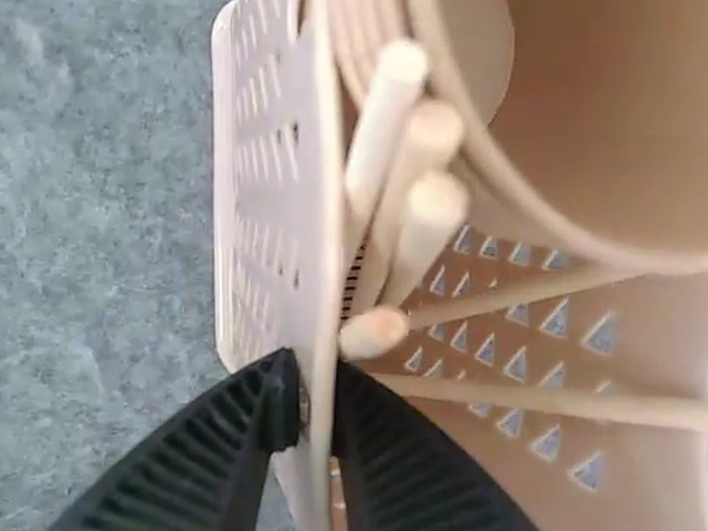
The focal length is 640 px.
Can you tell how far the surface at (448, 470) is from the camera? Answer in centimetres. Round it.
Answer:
Maybe 10 cm.
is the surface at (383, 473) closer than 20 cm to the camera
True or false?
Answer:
true
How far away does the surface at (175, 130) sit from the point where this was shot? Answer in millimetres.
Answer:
That's 230 mm.
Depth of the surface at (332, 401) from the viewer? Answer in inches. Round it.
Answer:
Looks like 5 in.
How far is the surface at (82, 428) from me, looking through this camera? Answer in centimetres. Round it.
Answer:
Maybe 23 cm.
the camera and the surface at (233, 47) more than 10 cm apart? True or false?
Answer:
true
